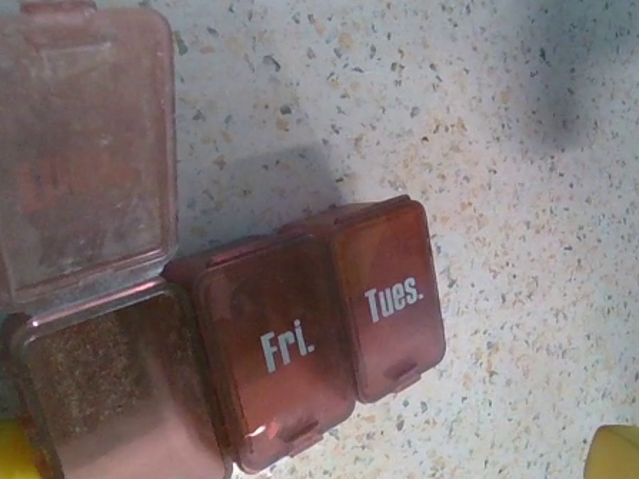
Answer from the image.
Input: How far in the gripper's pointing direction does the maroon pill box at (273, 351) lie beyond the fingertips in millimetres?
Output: 13 mm
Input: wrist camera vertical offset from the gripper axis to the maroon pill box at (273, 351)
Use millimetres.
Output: Up 11 mm
